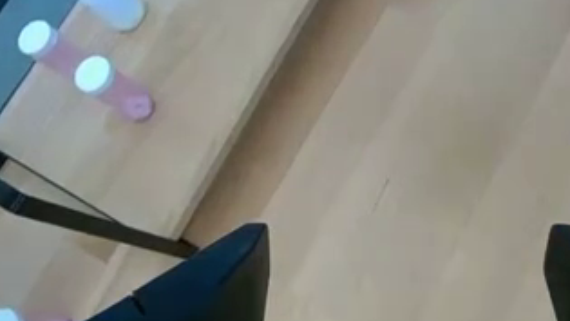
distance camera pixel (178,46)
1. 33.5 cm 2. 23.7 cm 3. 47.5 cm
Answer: 3.
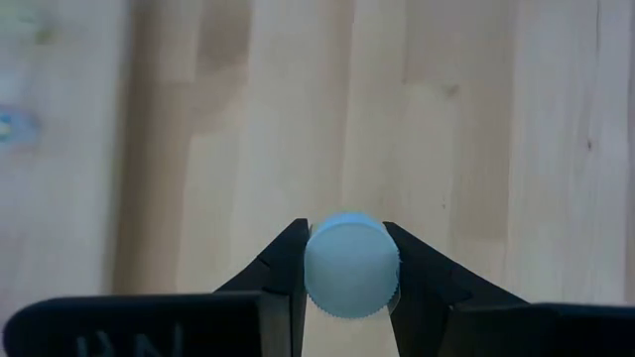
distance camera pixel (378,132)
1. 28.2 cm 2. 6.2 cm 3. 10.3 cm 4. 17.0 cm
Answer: 1.
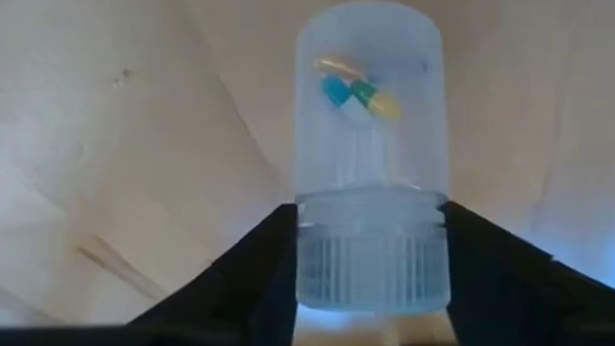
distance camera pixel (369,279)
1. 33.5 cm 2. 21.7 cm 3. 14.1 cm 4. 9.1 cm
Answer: 4.
